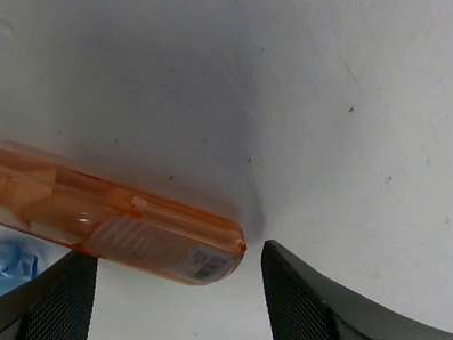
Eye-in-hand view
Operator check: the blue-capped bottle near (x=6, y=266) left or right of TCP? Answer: left
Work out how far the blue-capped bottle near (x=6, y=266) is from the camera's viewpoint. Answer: around 14.0 cm
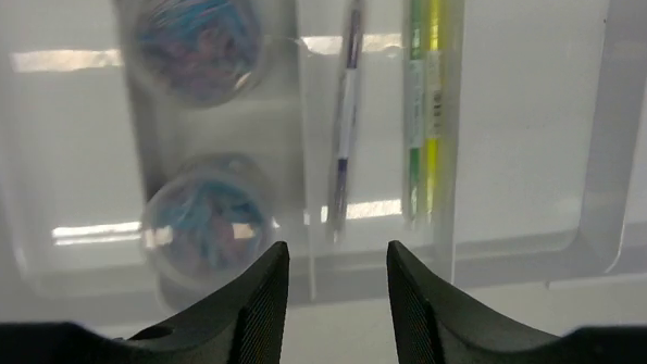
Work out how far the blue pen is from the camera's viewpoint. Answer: around 24.7 cm
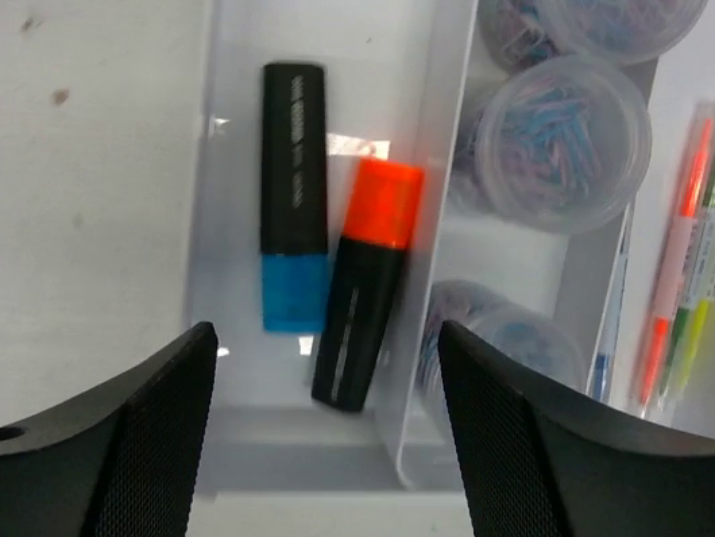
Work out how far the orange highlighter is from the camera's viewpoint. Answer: around 26.0 cm
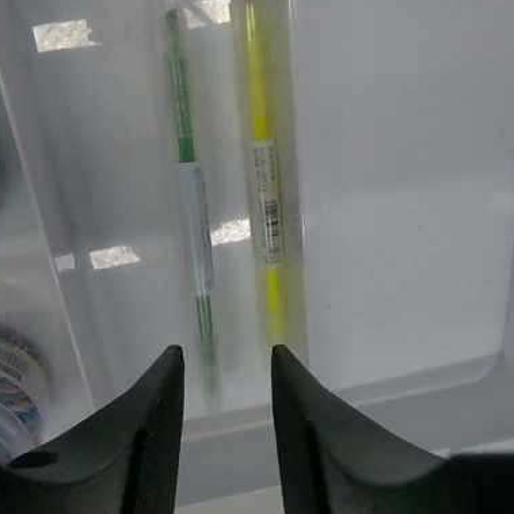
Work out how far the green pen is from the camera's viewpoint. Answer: around 19.0 cm
